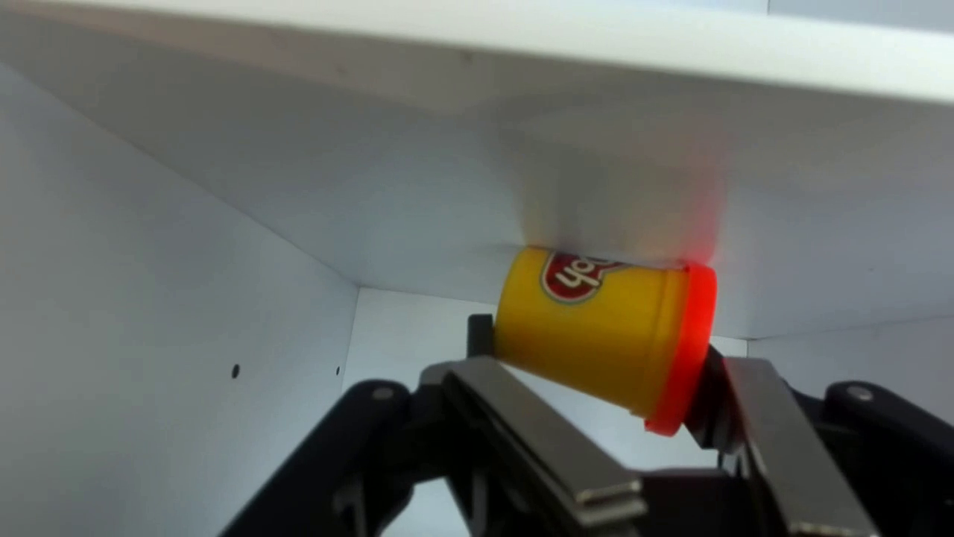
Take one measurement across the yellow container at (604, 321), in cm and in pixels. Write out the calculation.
Actual size ≈ 5.6 cm
Edges: (500, 300), (705, 356)
Apparent size = √((705 - 500)² + (356 - 300)²) = 213 px
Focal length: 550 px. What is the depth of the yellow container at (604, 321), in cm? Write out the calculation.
Distance from the camera = focal length × actual size / apparent size = 550 × 5.6 / 213 = 14.5 cm
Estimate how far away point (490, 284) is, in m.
0.25
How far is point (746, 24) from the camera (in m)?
0.07
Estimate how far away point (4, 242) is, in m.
0.10
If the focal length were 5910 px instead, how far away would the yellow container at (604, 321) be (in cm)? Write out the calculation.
Distance from the camera = focal length × actual size / apparent size = 5910 × 5.6 / 213 = 155.4 cm
